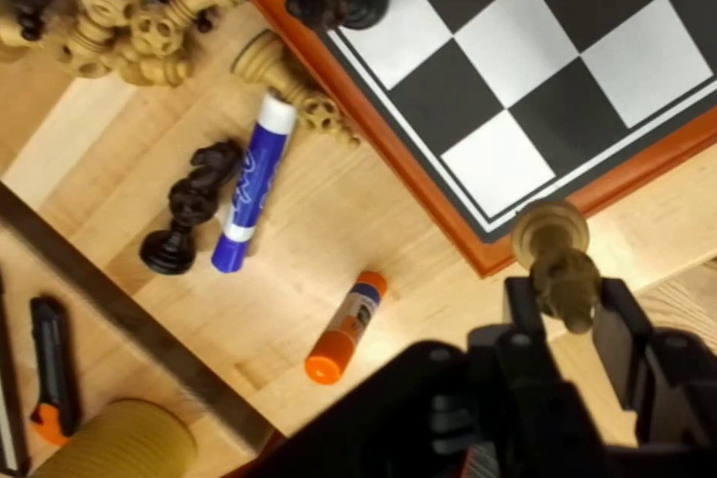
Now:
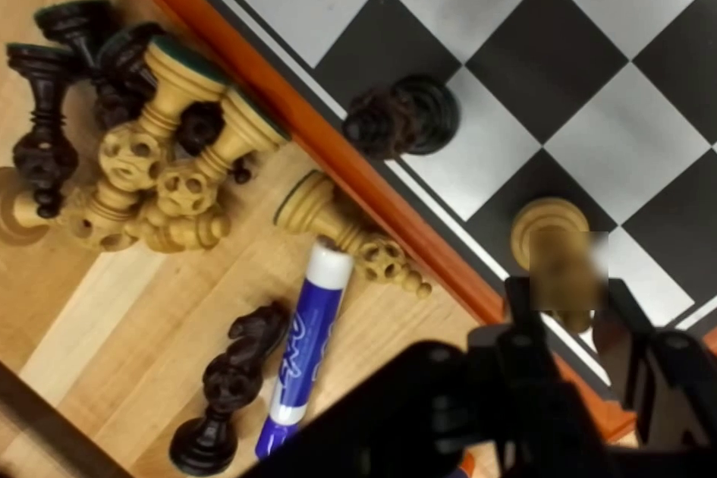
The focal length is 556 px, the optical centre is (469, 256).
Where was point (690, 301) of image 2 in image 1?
[551, 174]
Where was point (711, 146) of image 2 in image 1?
[579, 54]
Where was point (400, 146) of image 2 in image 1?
[331, 22]
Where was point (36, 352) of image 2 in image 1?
[16, 160]
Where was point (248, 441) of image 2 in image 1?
[205, 254]
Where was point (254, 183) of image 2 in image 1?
[215, 34]
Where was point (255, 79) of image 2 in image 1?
out of view
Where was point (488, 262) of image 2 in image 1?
[405, 127]
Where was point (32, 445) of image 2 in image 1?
[14, 241]
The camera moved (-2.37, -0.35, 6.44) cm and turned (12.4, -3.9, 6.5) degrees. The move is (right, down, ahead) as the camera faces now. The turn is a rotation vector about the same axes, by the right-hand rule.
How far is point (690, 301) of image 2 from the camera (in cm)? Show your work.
Match in image 1: (551, 174)
Lens distortion: small
Corrected for the turn = (551, 174) rotated by (-12.4, 3.9, -6.5) degrees = (586, 284)
Disparity in x = 586 - 690 = -104 px
Pixels from centre = 586 - 469 = 117 px
Depth = (focal length · move right - pixels from centre · move ahead) / disparity = (556 · (-2.37) - 117 · 6.44) / (-104) = (-1317.72 - 753.48) / (-104) = -2071.2 / (-104) = 19.9 cm
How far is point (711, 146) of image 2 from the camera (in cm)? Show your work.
Match in image 1: (579, 54)
Lens distortion: small
Corrected for the turn = (579, 54) rotated by (-12.4, 3.9, -6.5) degrees = (596, 168)
Disparity in x = 596 - 711 = -115 px
Pixels from centre = 596 - 469 = 127 px
Depth = (focal length · move right - pixels from centre · move ahead) / disparity = (556 · (-2.37) - 127 · 6.44) / (-115) = (-1317.72 - 817.88) / (-115) = -2135.6 / (-115) = 18.6 cm
